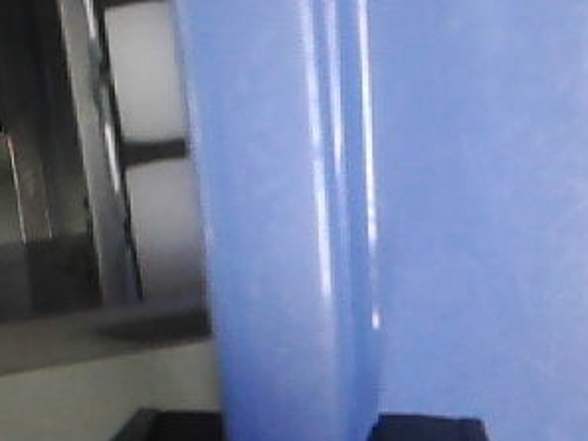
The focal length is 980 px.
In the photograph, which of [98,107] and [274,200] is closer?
[274,200]

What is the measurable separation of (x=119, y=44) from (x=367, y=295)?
12.0cm

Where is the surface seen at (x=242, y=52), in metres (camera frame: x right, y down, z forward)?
(-0.005, -0.016, 0.094)

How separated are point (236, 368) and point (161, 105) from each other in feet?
0.548

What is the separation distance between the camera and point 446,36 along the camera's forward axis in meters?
0.157

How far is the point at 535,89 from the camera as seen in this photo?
0.158 meters

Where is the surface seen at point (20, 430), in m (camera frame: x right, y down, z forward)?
(-0.274, 0.211, 0.970)

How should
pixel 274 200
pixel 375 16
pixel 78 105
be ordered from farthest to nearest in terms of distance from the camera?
pixel 78 105, pixel 375 16, pixel 274 200

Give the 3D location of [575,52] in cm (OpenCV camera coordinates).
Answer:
(4.5, -2.7, 15.8)

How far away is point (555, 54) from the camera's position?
15.8 cm

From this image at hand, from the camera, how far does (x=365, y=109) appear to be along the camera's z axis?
16.0 centimetres

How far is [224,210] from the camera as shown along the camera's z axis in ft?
0.310

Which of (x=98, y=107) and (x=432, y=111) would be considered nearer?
(x=432, y=111)

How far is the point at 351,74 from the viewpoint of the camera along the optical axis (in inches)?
6.22

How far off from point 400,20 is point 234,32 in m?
0.067

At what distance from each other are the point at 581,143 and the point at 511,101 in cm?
1.3

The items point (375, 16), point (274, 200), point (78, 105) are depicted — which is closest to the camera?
point (274, 200)

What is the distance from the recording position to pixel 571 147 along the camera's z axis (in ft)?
0.522

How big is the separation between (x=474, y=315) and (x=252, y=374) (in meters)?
0.075

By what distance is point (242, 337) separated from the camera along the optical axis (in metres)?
0.095

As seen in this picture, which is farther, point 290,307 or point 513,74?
point 513,74

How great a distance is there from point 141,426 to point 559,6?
0.096 meters

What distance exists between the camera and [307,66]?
0.094 meters
